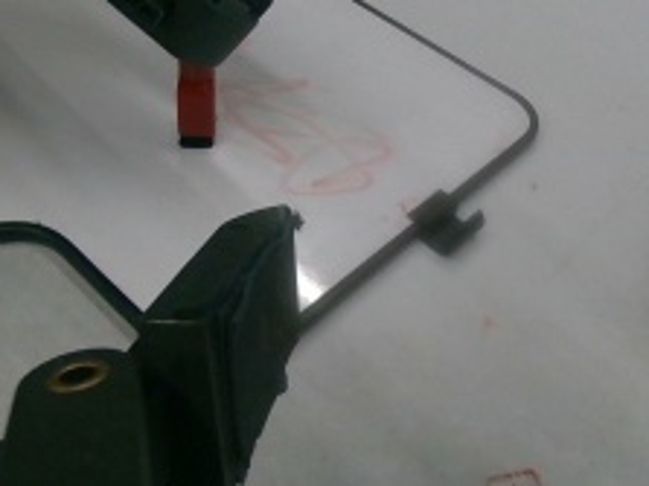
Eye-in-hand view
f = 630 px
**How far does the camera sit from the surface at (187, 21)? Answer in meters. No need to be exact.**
0.17 m

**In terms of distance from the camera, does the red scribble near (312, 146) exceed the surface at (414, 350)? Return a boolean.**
True

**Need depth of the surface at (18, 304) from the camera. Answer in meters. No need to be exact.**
0.18 m

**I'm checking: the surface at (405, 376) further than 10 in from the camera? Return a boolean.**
False

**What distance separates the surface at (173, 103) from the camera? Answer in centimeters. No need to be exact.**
23 cm

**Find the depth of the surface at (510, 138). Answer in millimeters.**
228 mm

